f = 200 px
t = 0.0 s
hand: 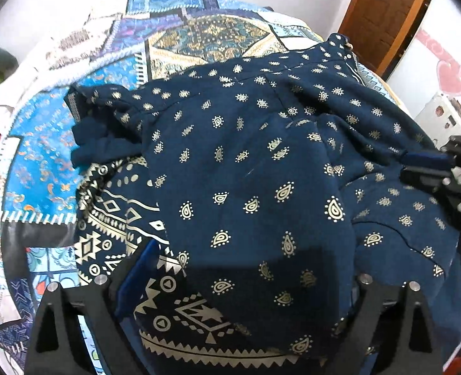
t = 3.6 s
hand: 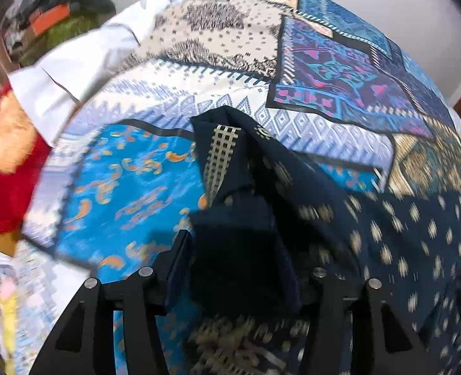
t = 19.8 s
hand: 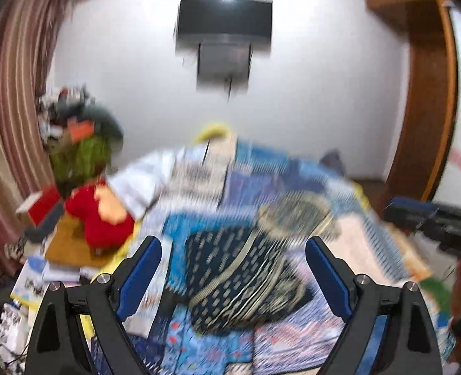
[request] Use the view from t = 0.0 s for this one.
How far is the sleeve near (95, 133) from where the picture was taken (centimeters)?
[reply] 19.3 cm
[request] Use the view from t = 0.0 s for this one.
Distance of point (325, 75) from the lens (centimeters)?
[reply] 16.4 cm
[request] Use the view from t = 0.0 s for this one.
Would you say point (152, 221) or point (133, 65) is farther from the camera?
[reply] point (133, 65)
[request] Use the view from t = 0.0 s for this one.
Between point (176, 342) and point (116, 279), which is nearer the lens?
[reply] point (116, 279)
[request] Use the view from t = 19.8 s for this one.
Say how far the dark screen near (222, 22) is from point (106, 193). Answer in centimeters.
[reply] 144.3 cm
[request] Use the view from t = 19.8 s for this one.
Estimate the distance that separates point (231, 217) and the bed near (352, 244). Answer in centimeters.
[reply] 36.7 cm
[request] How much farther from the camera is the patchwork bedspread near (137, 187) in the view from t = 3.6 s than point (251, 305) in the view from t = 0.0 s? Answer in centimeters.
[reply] 4.0 cm
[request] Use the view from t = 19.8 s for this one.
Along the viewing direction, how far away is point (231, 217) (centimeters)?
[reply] 57.5 cm
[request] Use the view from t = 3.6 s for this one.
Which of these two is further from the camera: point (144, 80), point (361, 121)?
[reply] point (144, 80)
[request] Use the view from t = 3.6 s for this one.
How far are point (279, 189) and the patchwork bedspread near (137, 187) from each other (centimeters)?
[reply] 9.9 cm
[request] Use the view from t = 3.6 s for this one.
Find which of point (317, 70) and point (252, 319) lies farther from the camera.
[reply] point (317, 70)
